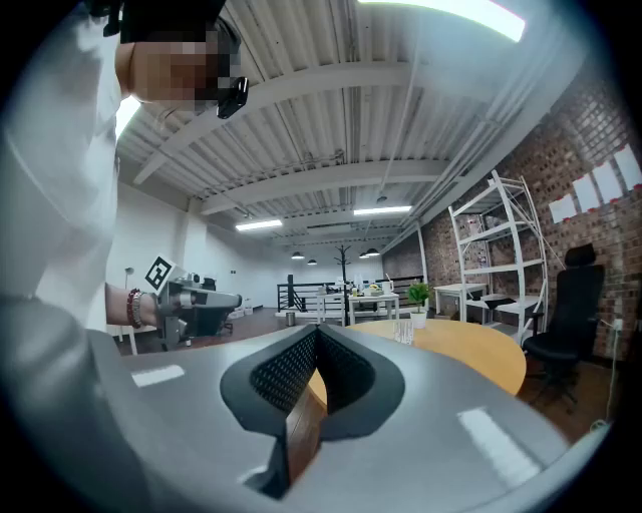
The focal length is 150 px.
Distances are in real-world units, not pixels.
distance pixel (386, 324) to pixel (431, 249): 12 ft
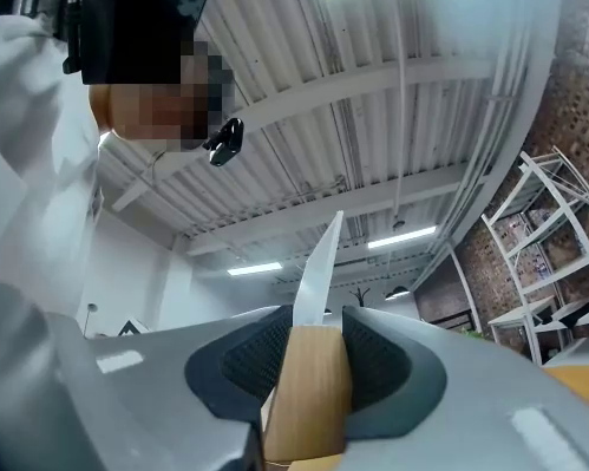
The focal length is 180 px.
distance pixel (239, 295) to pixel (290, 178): 13 ft
